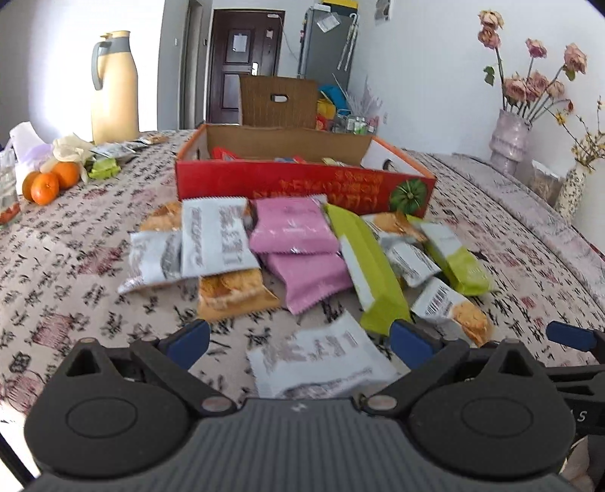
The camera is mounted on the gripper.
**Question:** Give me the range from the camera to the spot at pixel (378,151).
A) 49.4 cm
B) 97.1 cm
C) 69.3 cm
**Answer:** A

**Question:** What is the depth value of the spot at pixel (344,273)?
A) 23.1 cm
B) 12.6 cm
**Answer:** A

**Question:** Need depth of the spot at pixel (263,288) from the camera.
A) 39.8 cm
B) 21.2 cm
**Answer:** B

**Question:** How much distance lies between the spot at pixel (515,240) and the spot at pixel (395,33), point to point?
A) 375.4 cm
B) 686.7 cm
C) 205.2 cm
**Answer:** C

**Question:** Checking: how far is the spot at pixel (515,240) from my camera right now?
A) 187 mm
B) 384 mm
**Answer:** B

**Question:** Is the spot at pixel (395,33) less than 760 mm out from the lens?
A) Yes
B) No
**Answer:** B

